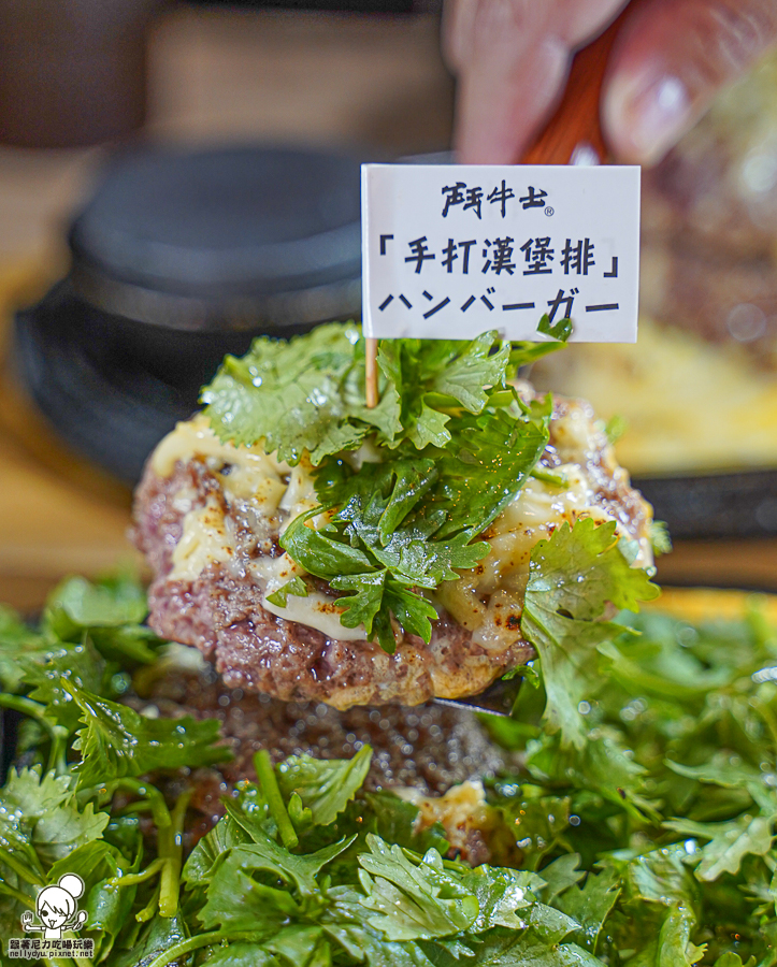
<question>Quick question, how long is the hamburger steak patty at (310, 649)?
A: 5.5 in B: 3.5 in</question>
<answer>B</answer>
<question>Determine the length of the white paper sign.
A: 1.9 in B: 4.0 in C: 8.7 in</question>
<answer>A</answer>
<question>The pile of green leaves at (405, 468): how wide?
A: 0.8 in B: 2.4 in C: 0.4 in D: 1.4 in</question>
<answer>B</answer>
<question>What's the span of the coriander leaf at (575, 615) along its longest direction?
A: 0.8 in B: 0.4 in C: 3.1 in D: 1.6 in</question>
<answer>D</answer>
